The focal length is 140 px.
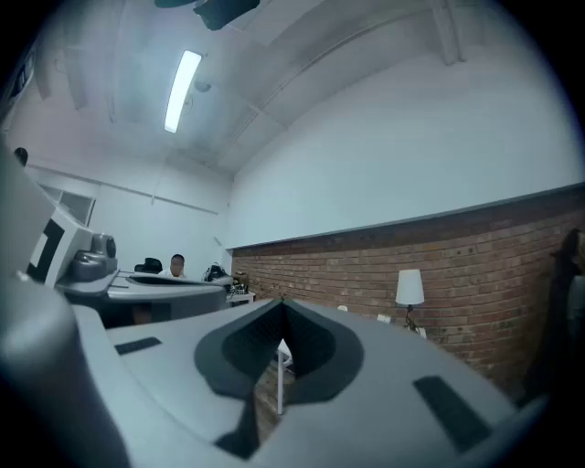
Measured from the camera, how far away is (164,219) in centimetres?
191.1

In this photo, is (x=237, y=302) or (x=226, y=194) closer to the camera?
(x=237, y=302)

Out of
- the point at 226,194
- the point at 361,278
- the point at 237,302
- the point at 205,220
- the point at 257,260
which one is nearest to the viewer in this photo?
the point at 361,278

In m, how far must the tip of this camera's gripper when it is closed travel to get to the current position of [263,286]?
1.73

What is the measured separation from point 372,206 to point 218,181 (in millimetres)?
2886

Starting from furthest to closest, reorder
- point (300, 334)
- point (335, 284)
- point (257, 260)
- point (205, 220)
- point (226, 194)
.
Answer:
point (226, 194)
point (205, 220)
point (257, 260)
point (335, 284)
point (300, 334)

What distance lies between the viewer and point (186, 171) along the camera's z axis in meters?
2.23

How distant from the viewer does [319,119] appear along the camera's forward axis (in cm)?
125.9

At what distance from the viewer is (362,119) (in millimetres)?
883

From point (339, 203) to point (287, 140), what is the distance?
1269mm

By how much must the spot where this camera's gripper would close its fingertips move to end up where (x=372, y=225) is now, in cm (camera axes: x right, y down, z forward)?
(56.2, -10.5, 69.6)

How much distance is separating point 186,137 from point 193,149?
28.8cm

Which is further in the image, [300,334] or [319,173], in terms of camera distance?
[319,173]

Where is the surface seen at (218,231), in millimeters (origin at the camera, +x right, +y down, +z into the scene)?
(-1305, -32, 2543)

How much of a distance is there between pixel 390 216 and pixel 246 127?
7.232ft

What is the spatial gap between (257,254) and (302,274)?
0.85 m

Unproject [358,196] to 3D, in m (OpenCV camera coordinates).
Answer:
(0.505, -0.253, 0.880)

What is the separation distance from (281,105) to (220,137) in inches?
46.18

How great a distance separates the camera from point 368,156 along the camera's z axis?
0.84 metres

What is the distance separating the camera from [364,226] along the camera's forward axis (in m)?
0.83

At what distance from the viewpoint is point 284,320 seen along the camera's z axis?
101 millimetres

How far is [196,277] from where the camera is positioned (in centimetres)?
211.5

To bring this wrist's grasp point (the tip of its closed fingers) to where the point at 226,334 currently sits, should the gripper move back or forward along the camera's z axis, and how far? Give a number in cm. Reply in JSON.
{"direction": "back", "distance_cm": 5.0}

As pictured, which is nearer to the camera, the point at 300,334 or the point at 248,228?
the point at 300,334

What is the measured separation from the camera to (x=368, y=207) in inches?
32.30

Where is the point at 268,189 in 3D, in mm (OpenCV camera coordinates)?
(-229, -566, 1736)

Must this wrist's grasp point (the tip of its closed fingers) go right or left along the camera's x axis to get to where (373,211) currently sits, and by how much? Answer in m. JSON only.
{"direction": "right", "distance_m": 0.568}
